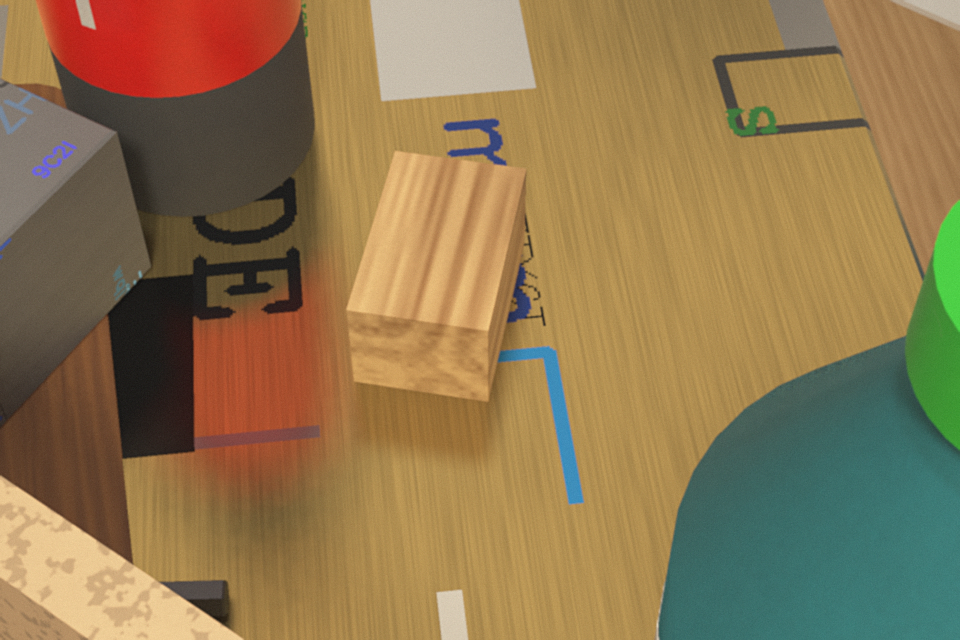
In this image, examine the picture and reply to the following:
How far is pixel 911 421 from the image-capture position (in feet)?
0.53

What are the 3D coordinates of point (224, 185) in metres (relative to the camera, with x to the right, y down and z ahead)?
(-0.061, -0.032, 0.391)

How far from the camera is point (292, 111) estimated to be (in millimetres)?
392

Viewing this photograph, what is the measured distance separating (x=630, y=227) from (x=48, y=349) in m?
0.14

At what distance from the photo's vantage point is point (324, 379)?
36.6 cm

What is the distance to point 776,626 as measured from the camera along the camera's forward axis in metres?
0.17

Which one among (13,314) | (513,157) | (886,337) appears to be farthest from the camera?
(513,157)

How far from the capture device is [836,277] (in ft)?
1.26

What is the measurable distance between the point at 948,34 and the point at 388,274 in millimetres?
1406

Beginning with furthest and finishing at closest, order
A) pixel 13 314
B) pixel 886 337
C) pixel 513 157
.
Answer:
pixel 513 157
pixel 886 337
pixel 13 314

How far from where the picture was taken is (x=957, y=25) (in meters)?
1.64

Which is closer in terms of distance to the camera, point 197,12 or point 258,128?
point 197,12

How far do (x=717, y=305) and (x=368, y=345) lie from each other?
0.08 m

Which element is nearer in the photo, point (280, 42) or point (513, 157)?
point (280, 42)

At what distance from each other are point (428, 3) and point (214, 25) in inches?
4.09

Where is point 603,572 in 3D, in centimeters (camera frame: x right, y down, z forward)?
(2.5, 5.2, 33.6)

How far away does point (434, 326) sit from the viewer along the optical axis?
34.4 cm

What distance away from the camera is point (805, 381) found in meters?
0.19

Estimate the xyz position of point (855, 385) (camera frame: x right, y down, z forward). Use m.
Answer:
(0.040, 0.007, 0.175)

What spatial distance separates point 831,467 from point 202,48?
0.22m

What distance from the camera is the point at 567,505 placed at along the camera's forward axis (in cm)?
34.6

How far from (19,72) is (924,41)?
1349mm

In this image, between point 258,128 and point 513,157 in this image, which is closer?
point 258,128
